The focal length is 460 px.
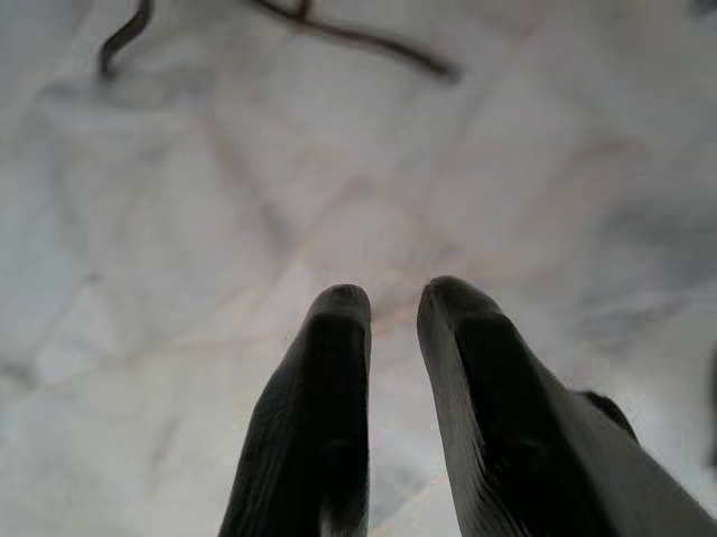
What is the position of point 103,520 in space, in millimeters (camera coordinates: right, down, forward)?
(-477, 468, 835)

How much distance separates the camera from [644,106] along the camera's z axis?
802mm

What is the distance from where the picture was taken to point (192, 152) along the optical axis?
82.2 centimetres

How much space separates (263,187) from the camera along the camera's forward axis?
0.797 meters

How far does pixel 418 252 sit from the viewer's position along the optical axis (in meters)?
0.730

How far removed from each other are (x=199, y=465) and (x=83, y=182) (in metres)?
0.577

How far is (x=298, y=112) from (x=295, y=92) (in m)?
0.037

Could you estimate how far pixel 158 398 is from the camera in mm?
816

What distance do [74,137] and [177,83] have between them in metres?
0.242

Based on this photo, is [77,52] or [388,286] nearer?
[388,286]

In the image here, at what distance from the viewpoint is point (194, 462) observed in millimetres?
795

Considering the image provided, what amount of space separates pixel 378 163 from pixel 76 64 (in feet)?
2.097

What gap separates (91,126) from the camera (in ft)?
2.861

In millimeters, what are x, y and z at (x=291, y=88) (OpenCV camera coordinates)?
(-122, -315, 795)

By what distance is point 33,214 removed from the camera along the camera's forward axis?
0.900 m

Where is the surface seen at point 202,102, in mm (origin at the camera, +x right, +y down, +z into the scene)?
(-289, -302, 821)

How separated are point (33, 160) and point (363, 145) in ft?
2.213

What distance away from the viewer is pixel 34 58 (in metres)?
0.916

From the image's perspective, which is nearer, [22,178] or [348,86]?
[348,86]

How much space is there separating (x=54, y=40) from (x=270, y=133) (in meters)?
0.515

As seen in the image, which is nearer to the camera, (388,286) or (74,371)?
(388,286)
